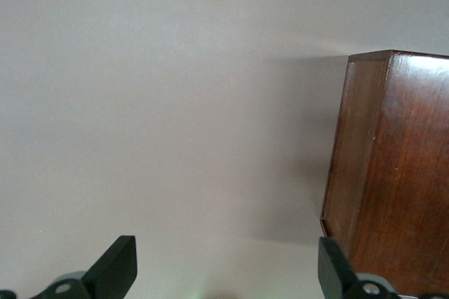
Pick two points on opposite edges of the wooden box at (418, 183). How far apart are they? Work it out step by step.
Physical size ~ 33.8 cm
Edge pixels: (406, 294), (433, 55)
Apparent size = sqrt((433 - 406)**2 + (294 - 55)**2) = 241 px
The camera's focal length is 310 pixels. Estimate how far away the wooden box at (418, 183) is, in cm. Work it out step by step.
Depth = focal length * physical size / apparent size = 310 * 33.8 / 241 = 43.5 cm
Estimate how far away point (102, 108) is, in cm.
64.3
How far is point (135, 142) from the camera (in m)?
0.655
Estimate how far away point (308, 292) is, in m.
0.701
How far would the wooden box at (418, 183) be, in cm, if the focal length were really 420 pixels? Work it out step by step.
Depth = focal length * physical size / apparent size = 420 * 33.8 / 241 = 58.9 cm
